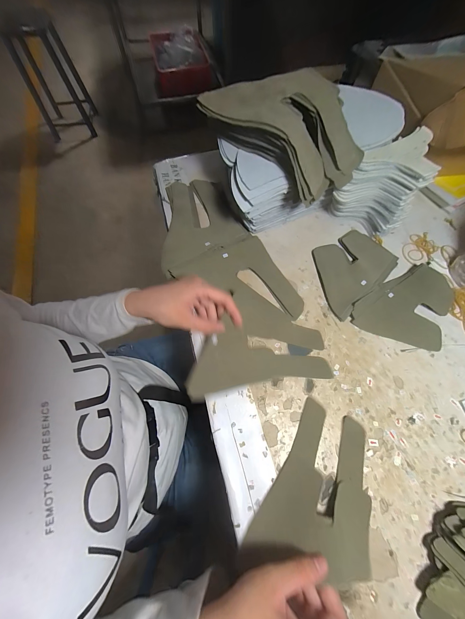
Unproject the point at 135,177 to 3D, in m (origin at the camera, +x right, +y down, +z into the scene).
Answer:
(-0.688, -0.934, 1.687)

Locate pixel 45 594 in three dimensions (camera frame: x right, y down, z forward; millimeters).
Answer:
(-110, 167, 140)

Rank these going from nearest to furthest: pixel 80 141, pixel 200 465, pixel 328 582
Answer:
1. pixel 328 582
2. pixel 200 465
3. pixel 80 141

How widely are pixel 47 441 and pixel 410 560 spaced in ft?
1.240

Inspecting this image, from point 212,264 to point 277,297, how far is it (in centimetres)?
11.6

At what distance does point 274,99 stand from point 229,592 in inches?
20.11

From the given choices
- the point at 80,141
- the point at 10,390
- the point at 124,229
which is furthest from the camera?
the point at 80,141

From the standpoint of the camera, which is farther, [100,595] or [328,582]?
[328,582]

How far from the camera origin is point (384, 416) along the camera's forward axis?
0.309 m

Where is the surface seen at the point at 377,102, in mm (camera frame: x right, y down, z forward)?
(220, -313, 361)

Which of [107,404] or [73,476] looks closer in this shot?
[73,476]

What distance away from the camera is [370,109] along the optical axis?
36.1cm

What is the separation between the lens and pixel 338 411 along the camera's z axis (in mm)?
311

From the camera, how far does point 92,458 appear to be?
0.194 m

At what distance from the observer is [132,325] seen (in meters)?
0.332

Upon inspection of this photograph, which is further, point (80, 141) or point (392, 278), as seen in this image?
point (80, 141)

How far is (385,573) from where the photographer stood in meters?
0.251

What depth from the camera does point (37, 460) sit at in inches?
6.33

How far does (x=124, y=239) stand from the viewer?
4.815ft

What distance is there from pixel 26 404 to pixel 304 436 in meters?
0.285

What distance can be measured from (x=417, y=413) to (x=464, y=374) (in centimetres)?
9.4

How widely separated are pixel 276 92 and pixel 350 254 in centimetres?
24.7

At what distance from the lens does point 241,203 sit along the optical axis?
32.9cm
